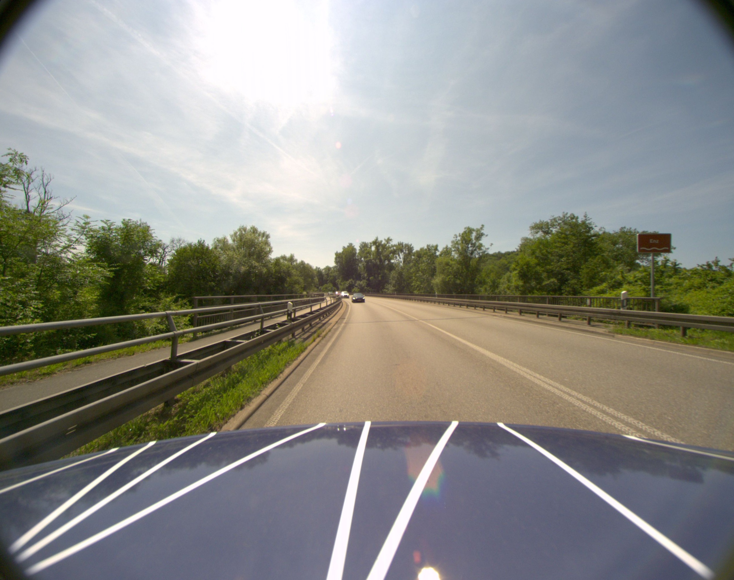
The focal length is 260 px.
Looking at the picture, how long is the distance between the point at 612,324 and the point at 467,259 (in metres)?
26.1

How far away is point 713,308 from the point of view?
25.5 feet

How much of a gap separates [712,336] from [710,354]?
551 millimetres

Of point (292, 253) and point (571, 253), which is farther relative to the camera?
point (292, 253)

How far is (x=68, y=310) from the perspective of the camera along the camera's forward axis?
6.93 metres

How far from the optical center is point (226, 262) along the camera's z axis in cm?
3465

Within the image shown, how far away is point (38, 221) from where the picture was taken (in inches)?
248

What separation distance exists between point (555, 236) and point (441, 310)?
18629mm

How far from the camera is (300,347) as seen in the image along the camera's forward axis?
677cm

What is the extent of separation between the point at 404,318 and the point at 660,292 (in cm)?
1049

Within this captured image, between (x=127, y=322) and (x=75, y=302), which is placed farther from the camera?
(x=127, y=322)

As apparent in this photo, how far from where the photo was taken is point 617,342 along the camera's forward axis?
7.21m

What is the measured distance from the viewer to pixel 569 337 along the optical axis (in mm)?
8315

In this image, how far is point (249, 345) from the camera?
17.8 feet

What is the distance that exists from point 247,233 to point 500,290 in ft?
130

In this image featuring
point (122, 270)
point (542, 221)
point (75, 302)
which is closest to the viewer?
point (75, 302)

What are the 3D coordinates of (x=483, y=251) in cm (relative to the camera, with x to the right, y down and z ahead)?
(1478, -536, 3302)

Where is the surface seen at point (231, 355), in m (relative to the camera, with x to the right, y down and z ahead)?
(-2.34, 1.08, 4.42)

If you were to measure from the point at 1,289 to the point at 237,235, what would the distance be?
4055 cm

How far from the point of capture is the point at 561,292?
85.1 feet

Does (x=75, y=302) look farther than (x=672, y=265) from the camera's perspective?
No

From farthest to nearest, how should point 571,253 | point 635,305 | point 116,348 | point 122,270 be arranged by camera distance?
point 571,253, point 635,305, point 122,270, point 116,348

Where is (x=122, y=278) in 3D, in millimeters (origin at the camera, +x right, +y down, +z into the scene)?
(-8764, -517, 9173)
